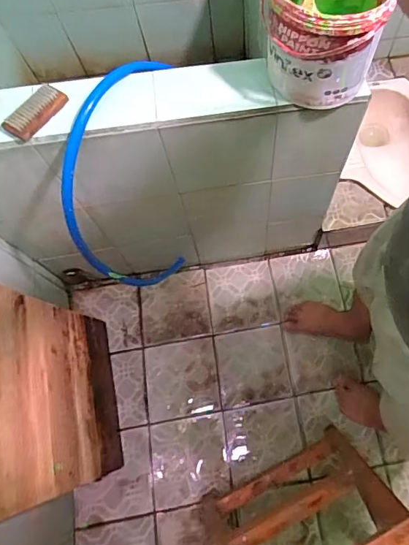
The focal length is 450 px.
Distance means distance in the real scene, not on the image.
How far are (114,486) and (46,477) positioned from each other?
442 mm

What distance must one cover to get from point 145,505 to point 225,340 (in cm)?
45.2

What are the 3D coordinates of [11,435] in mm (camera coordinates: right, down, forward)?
(-311, 254, 867)

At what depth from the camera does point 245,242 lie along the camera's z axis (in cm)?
134.8

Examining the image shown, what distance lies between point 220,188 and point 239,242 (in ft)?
1.224

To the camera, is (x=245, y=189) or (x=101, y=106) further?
(x=245, y=189)

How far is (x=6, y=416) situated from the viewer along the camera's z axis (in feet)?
2.836

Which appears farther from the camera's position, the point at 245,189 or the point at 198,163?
the point at 245,189

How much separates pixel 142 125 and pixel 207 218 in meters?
0.429

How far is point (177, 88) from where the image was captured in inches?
29.24

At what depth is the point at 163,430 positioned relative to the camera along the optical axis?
1372 mm

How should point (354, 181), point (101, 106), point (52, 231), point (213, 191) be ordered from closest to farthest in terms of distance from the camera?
point (101, 106), point (213, 191), point (52, 231), point (354, 181)

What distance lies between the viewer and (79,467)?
3.588 ft

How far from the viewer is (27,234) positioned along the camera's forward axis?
1.100 metres

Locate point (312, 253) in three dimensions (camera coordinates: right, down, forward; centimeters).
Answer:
(35.8, -7.1, 145.5)

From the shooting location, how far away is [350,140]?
33.65 inches

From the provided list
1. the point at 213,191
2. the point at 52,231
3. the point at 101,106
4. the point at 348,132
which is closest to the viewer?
the point at 101,106

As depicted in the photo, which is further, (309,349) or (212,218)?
(309,349)

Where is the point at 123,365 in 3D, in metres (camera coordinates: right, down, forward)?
(-0.220, 0.245, 1.413)

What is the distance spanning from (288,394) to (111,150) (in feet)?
2.924

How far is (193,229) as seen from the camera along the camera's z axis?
1197 mm

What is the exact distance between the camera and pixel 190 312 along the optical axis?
1.451 meters

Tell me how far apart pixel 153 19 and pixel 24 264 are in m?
0.728
